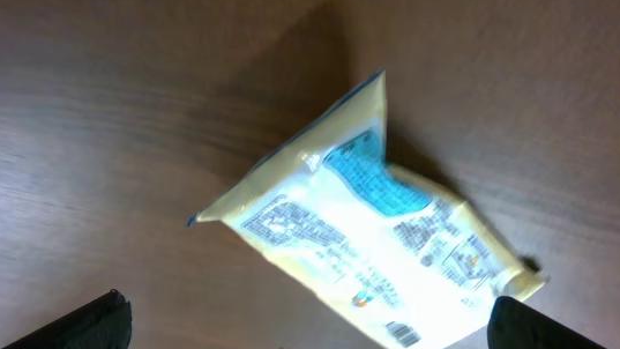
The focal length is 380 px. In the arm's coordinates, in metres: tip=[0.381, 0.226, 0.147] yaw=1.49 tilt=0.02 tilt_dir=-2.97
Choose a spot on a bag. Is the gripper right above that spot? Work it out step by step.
Bag: pixel (372, 235)
Spot straight below the gripper: (310, 162)
Offset right in the picture ≈ 0.036 m
Offset up in the picture ≈ -0.050 m
Picture right, in the arm's axes = (cos(yaw), sin(yaw)) = (cos(1.49), sin(1.49)) = (0.081, 0.997)
Picture up, in the arm's axes = (-sin(yaw), cos(yaw)) = (-0.997, 0.081)
Move = offset right × picture right + offset up × picture up = 0.036 × (0.081, 0.997) + (-0.050) × (-0.997, 0.081) = (0.053, 0.032) m
New position = tip + move = (0.381, 0.226) + (0.053, 0.032) = (0.434, 0.258) m
Distance to move = √(0.053² + 0.032²) = 0.062 m
Lined up (within 0.02 m)? 0.062 ≥ 0.02, so no
